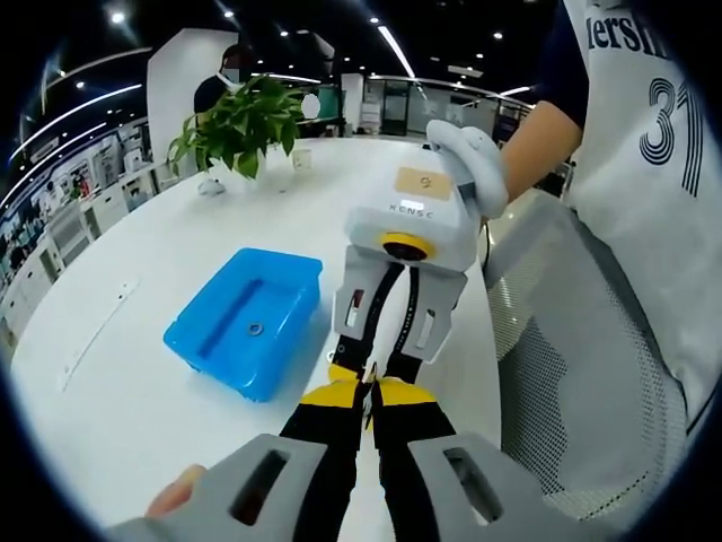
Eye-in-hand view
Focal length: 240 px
How far apart are the potted plant at 239,123 and the spot at pixel 465,232 in real space, point to point? (in m) Number only.
0.546
checking depth order, the spot at pixel 414,154 or the potted plant at 239,123 nearer the camera?
spot at pixel 414,154
The spot at pixel 185,136 and the spot at pixel 414,154: distance? (in m) Number only.
0.659
Estimate the distance that separates the spot at pixel 478,279 and the spot at pixel 288,223. (in m) Number only.
0.370
depth of the spot at pixel 560,320
(in m) Number only.
0.207
the depth at the spot at pixel 288,223? (in m) Number only.
0.459
The spot at pixel 185,136: how much farther than the spot at pixel 478,279? (in m) Number only.
0.075
